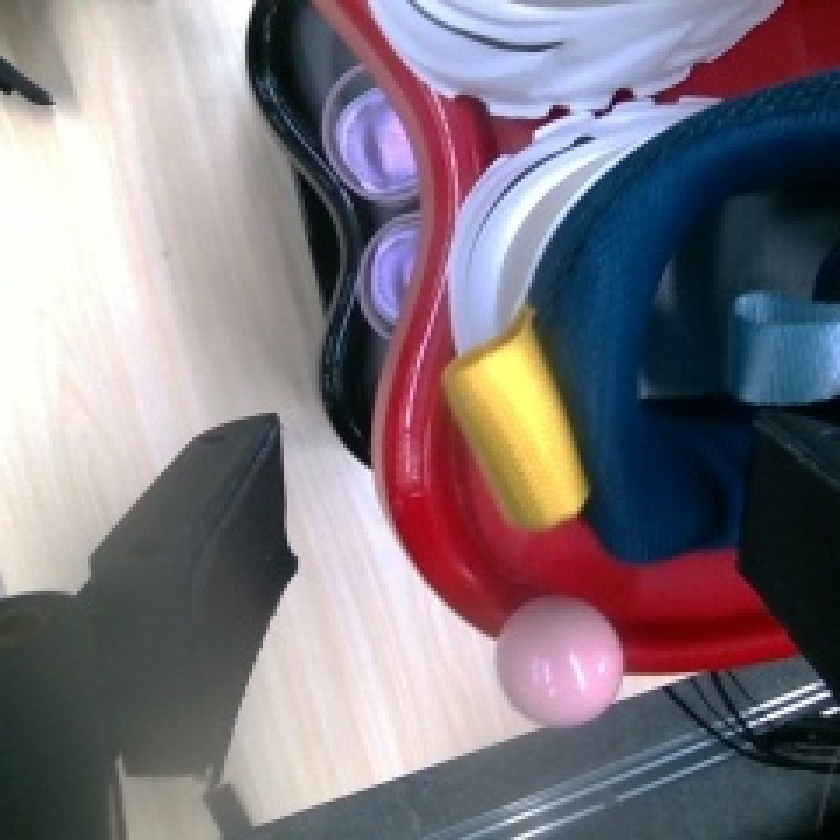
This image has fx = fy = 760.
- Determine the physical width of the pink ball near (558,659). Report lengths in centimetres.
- 3.0cm
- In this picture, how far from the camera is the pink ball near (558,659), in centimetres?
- 17.6cm
